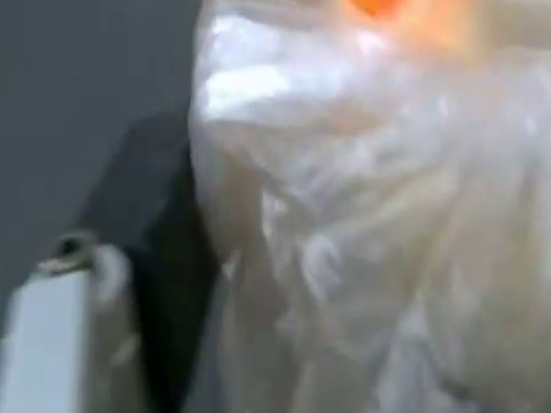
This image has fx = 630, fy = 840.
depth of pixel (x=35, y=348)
approx. 7.7 centimetres
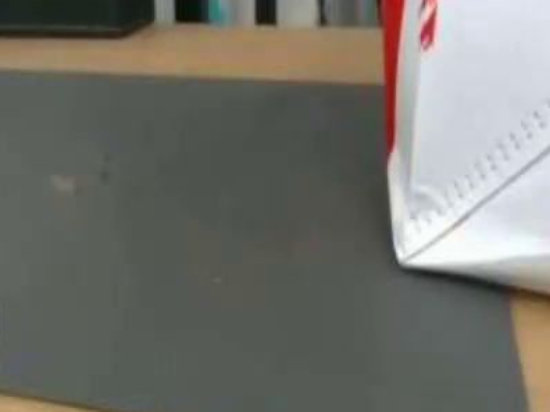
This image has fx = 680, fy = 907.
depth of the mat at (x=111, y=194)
approx. 36.6 centimetres
